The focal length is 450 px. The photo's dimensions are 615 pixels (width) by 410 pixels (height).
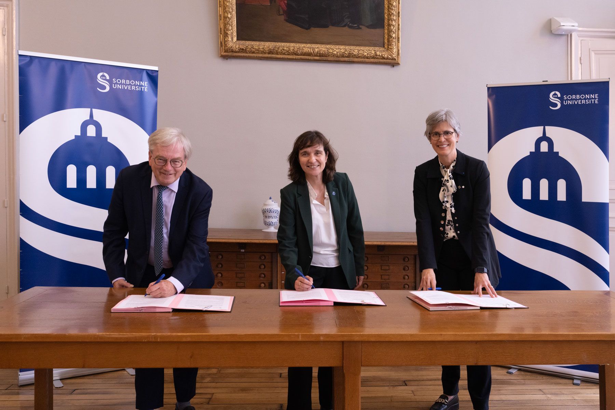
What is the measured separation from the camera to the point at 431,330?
151 centimetres

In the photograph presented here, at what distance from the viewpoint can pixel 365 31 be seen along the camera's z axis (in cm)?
404

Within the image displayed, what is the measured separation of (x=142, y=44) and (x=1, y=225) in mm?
1983

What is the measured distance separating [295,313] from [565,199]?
2312 mm

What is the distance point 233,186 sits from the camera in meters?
4.09

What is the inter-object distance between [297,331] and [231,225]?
2.72m

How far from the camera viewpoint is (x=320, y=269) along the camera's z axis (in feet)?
7.56

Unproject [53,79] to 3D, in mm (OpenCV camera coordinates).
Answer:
(-1630, -807, 2889)

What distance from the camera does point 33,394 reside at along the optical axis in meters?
2.74

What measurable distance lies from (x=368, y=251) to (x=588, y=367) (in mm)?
1673

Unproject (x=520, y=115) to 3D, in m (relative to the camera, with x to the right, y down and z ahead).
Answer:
(1.50, -0.63, 3.17)

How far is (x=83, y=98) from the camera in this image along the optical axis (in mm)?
2951

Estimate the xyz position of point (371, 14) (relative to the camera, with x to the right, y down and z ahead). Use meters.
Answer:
(0.57, -1.70, 4.02)

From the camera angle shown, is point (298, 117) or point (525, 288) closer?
point (525, 288)

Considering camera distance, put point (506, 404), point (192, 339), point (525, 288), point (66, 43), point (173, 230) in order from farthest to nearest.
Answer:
point (66, 43), point (525, 288), point (506, 404), point (173, 230), point (192, 339)

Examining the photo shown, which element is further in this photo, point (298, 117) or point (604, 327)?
point (298, 117)

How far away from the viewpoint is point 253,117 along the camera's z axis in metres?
4.08

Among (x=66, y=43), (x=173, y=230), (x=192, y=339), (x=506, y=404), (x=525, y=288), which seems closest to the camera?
(x=192, y=339)

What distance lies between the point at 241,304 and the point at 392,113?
283cm

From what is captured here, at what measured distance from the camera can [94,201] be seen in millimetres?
2965

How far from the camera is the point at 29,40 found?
381 centimetres

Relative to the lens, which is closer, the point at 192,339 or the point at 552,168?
the point at 192,339

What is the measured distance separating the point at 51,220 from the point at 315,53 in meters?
2.51
